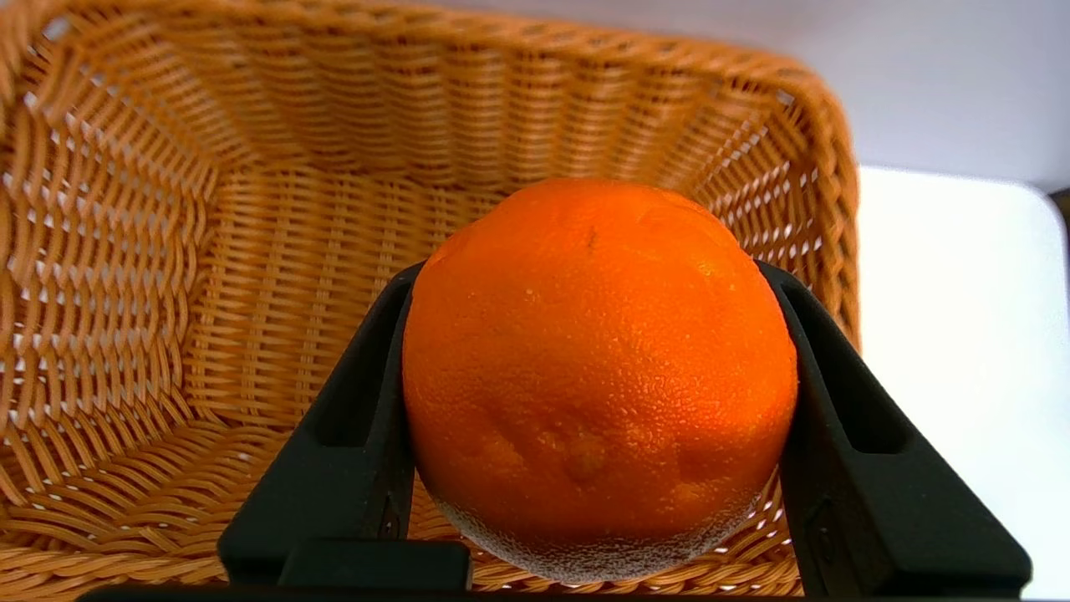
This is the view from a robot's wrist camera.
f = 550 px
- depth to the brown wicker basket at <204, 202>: 243 millimeters
